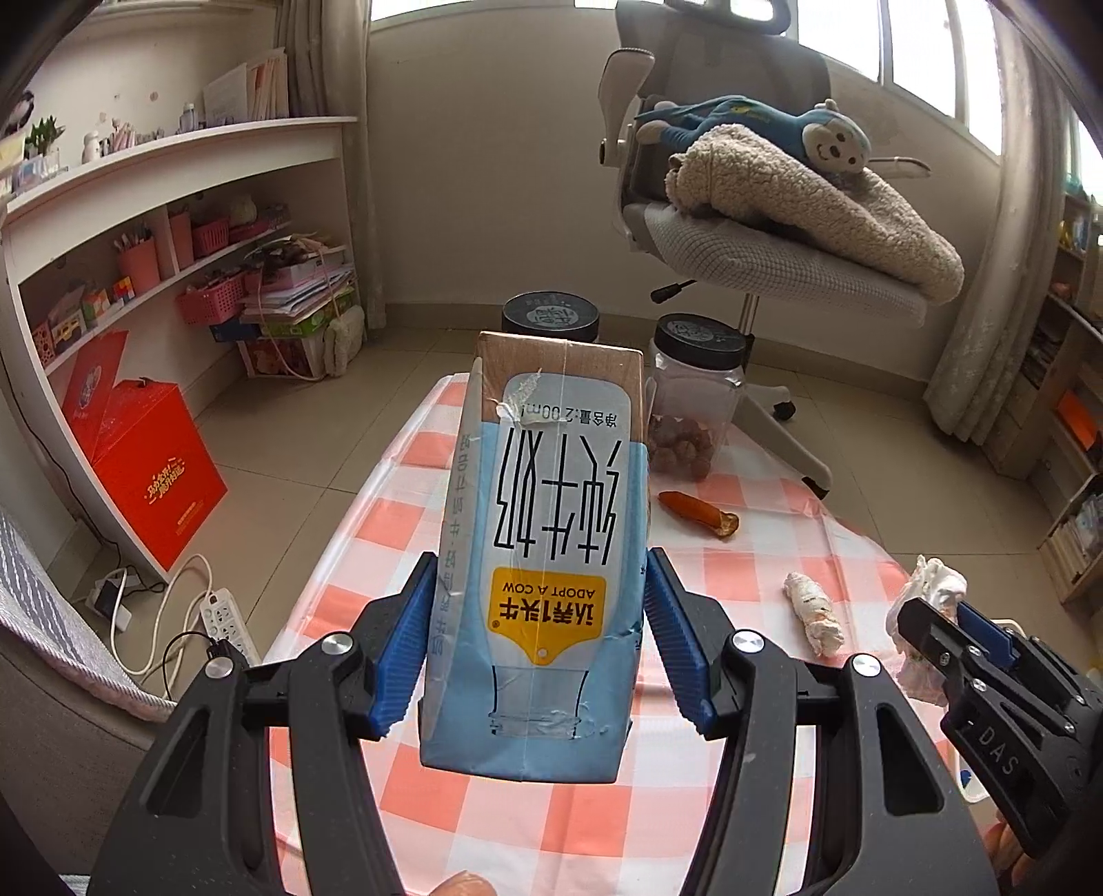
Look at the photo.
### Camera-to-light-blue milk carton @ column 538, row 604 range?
4 inches.

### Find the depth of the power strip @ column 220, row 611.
It's roughly 21 inches from the lens.

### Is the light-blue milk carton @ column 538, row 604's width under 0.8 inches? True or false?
False.

